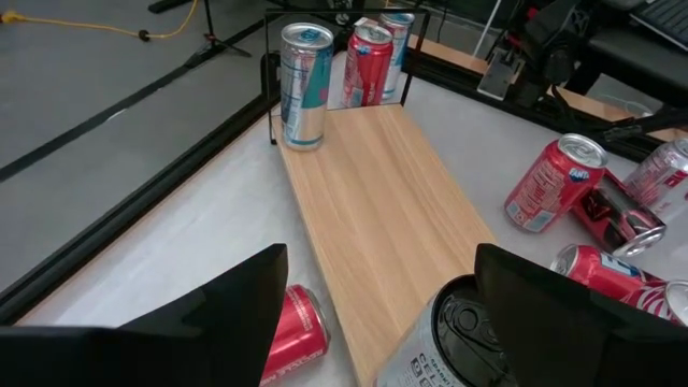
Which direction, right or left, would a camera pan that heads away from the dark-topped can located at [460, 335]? Left.
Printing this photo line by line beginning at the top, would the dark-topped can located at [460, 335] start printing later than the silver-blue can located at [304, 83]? Yes.
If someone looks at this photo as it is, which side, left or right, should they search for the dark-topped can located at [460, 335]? Right.
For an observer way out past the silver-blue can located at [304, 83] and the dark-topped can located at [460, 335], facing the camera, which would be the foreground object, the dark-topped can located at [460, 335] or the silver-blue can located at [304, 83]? The silver-blue can.
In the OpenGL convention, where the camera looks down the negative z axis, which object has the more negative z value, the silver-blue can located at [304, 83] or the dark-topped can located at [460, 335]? The silver-blue can.
